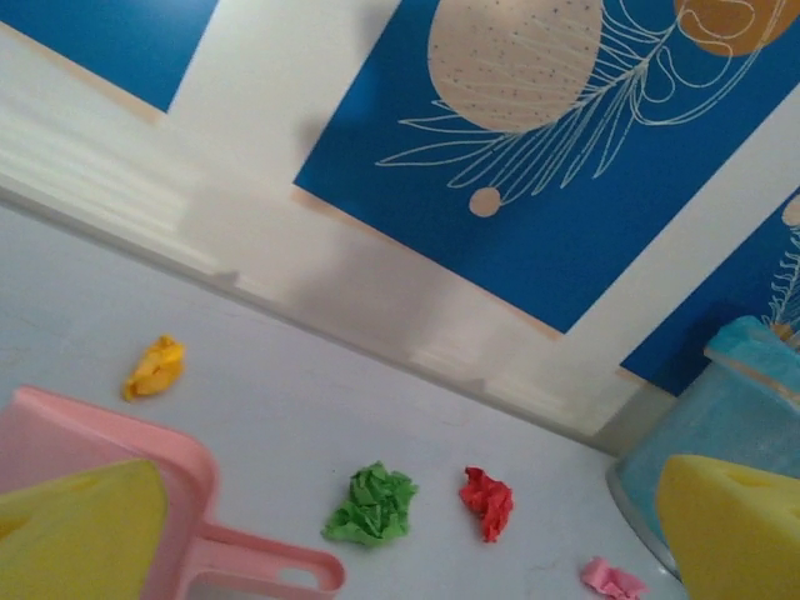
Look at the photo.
An instruction says 'move ___ from the pink dustpan at x=54, y=436 to reach the red scrap at x=488, y=496' in the camera's view. Which word would make it wrong, left or right? left
To drag the red scrap at x=488, y=496 away from the pink dustpan at x=54, y=436, should I pull it rightward in the picture? yes
